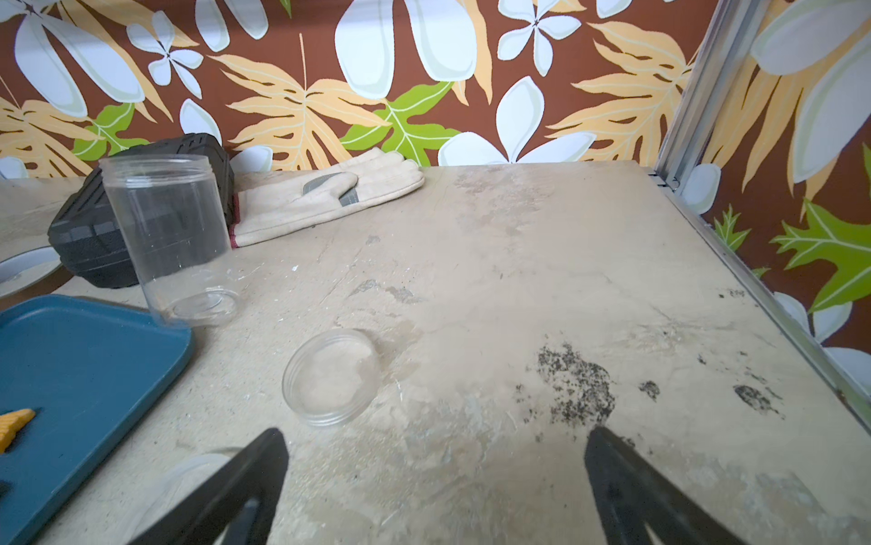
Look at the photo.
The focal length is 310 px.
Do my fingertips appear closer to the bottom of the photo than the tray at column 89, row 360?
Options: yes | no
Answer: yes
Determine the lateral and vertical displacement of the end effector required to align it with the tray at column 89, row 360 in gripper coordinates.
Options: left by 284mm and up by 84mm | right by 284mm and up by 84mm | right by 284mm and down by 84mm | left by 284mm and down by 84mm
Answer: left by 284mm and down by 84mm
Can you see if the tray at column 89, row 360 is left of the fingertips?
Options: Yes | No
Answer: Yes
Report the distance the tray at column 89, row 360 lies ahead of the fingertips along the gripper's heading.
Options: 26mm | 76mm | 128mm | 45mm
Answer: 128mm
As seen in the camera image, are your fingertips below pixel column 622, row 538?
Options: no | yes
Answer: no
